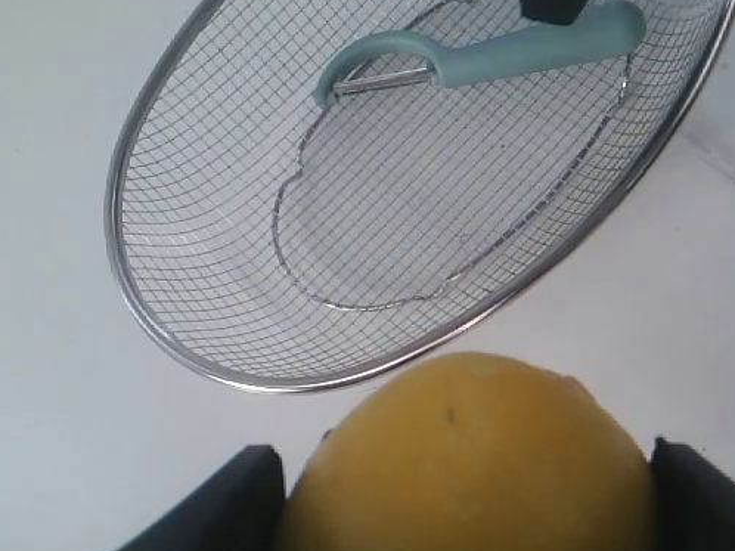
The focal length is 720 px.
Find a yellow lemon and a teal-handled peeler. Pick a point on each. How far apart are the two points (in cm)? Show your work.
Yellow lemon: at (465, 528), depth ≈ 9.0 cm
Teal-handled peeler: at (496, 62), depth ≈ 35.8 cm
Difference in the image plane ≈ 14.7 cm
Depth difference = 35.8 - 9.0 = 26.8 cm
Straight-line distance = sqrt(difference in the image plane^2 + depth difference^2) = sqrt(14.7^2 + 26.8^2) = 30.6 cm
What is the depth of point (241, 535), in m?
0.097
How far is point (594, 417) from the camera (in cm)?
10.6
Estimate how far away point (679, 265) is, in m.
0.318
